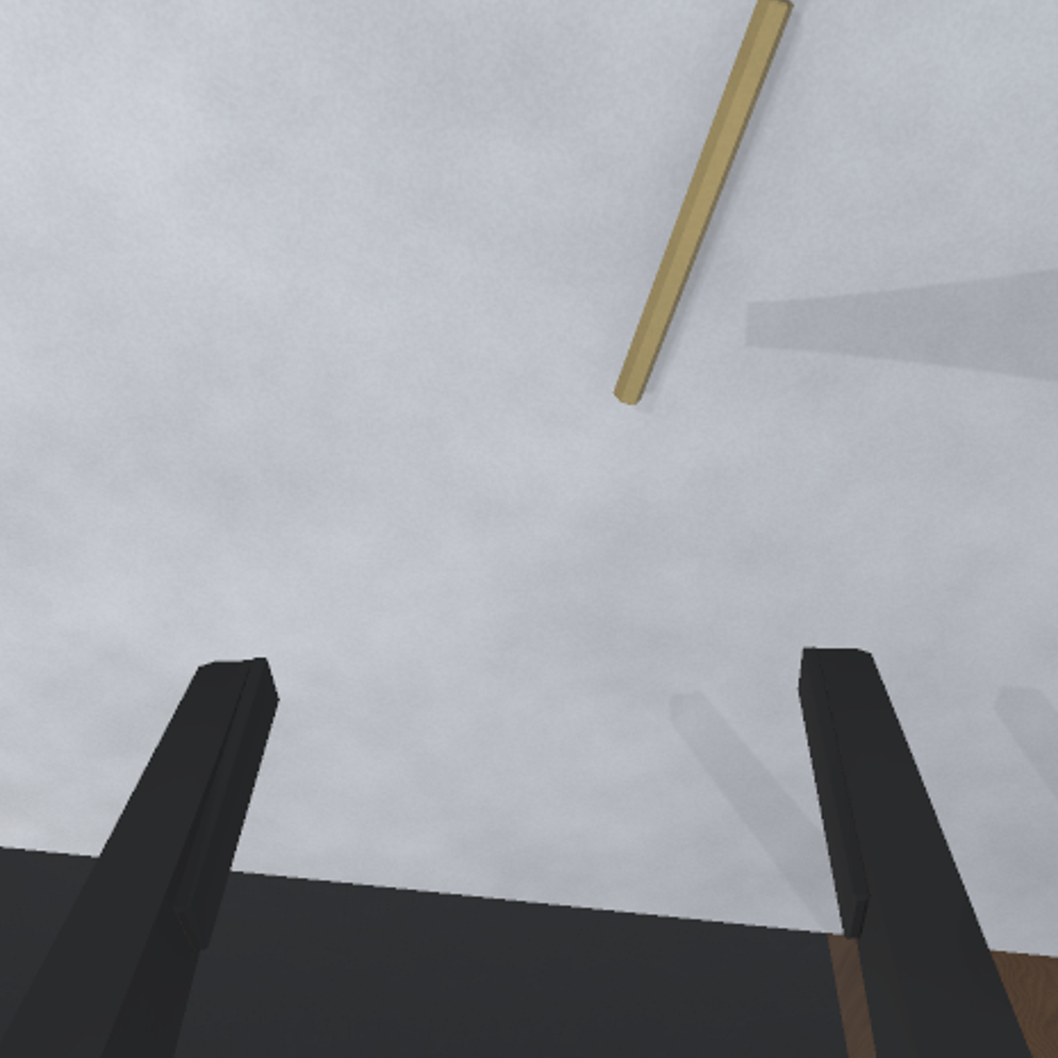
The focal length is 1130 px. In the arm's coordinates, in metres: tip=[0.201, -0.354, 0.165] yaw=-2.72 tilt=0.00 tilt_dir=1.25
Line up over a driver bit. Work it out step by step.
Driver bit: pixel (704, 189)
Where the gripper would land: (556, 319)
Gap right in the picture ≈ 0.026 m
Gap up in the picture ≈ 0.027 m
Picture right, in the arm's axes = (cos(yaw), sin(yaw)) = (cos(-2.72), sin(-2.72)) = (-0.912, -0.409)
Picture up, in the arm's axes = (-sin(yaw), cos(yaw)) = (0.409, -0.912)
Move = gap right × picture right + gap up × picture up = 0.026 × (-0.912, -0.409) + 0.027 × (0.409, -0.912) = (-0.013, -0.035) m
Goal = tip + move = (0.201, -0.354) + (-0.013, -0.035) = (0.188, -0.389) m
Distance to move = √((-0.013)² + (-0.035)²) = 0.037 m
Lined up before the move (within 0.02 m)? 0.037 ≥ 0.02, so no
